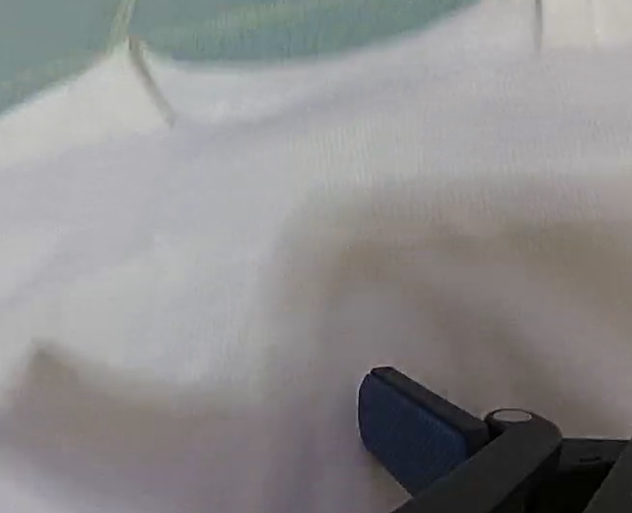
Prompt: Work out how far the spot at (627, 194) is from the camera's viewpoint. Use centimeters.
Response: 16.0 centimeters

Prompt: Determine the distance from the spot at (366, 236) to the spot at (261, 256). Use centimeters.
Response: 2.9 centimeters

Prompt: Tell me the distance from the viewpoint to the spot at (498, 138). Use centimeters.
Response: 18.3 centimeters

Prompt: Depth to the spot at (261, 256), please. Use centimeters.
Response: 18.9 centimeters

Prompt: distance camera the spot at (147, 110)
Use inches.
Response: 9.5 inches

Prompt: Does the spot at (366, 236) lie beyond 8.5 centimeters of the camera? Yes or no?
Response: yes

